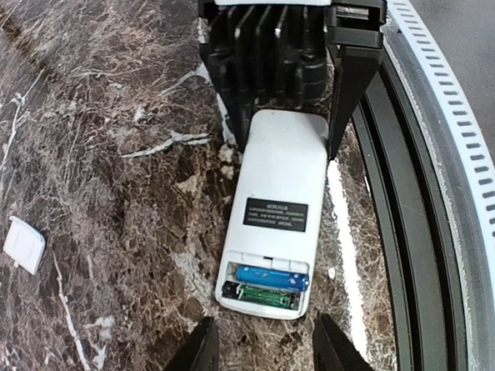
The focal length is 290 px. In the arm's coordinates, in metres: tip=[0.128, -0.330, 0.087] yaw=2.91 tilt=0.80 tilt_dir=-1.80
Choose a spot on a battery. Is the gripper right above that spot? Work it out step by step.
Battery: at (267, 276)
Going straight down, the gripper lands at: (267, 312)
Offset right in the image ≈ 0.001 m
Offset up in the image ≈ 0.021 m
Image right, in the arm's axes = (cos(yaw), sin(yaw)) = (cos(2.91), sin(2.91)) = (-0.973, 0.230)
Image up, in the arm's axes = (-sin(yaw), cos(yaw)) = (-0.230, -0.973)
Move = offset right × image right + offset up × image up = 0.001 × (-0.973, 0.230) + 0.021 × (-0.230, -0.973) = (-0.006, -0.020) m
New position = tip + move = (0.128, -0.330) + (-0.006, -0.020) = (0.122, -0.350) m
Distance to move = √((-0.006)² + (-0.020)²) = 0.021 m
Lined up (within 0.02 m)? 0.021 ≥ 0.02, so no
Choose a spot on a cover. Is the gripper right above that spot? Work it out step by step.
Cover: at (24, 244)
Going straight down, the gripper lands at: (267, 312)
Offset right in the image ≈ -0.201 m
Offset up in the image ≈ 0.033 m
Image right, in the arm's axes = (cos(yaw), sin(yaw)) = (cos(2.91), sin(2.91)) = (-0.973, 0.230)
Image up, in the arm's axes = (-sin(yaw), cos(yaw)) = (-0.230, -0.973)
Move = offset right × image right + offset up × image up = -0.201 × (-0.973, 0.230) + 0.033 × (-0.230, -0.973) = (0.188, -0.078) m
New position = tip + move = (0.128, -0.330) + (0.188, -0.078) = (0.316, -0.408) m
Distance to move = √(0.188² + (-0.078)²) = 0.204 m
Lined up (within 0.02 m)? 0.204 ≥ 0.02, so no
